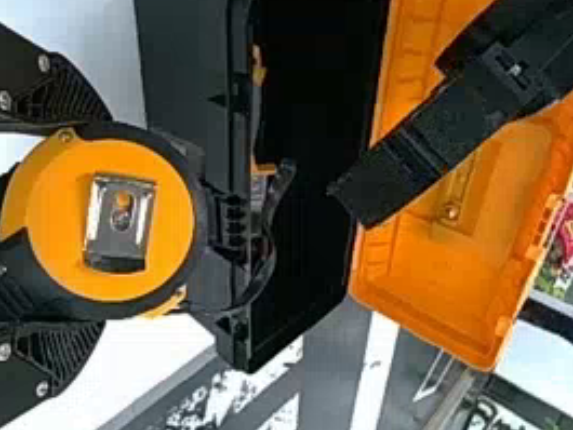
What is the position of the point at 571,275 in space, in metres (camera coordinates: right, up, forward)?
(0.599, -0.128, 1.021)

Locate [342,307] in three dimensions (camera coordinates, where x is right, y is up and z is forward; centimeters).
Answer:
(34.8, -58.5, 296.8)

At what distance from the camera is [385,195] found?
0.208m

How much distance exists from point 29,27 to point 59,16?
24mm

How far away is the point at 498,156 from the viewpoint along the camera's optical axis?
1.446ft

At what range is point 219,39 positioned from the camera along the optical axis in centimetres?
30.8

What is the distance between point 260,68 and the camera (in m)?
0.460

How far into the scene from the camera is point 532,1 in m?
0.224

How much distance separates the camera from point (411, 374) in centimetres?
518.3

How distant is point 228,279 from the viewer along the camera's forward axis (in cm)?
41.1

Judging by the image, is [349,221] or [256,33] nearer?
[256,33]

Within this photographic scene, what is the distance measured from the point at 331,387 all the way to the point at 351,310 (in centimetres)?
68.3

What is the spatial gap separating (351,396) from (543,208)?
12.247 ft

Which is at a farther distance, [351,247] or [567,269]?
[567,269]

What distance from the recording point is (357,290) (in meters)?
0.586

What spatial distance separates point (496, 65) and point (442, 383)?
7.575m

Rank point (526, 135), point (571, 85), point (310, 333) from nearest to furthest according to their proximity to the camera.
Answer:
point (571, 85) < point (526, 135) < point (310, 333)

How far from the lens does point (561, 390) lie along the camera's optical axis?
28.999ft

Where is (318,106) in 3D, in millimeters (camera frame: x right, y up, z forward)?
(33, 113, 496)

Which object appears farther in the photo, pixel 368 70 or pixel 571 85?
pixel 368 70

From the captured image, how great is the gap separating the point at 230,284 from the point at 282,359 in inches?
90.04

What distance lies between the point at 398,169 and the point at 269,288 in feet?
1.238

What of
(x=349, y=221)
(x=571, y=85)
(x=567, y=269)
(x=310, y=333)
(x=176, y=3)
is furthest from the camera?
(x=310, y=333)
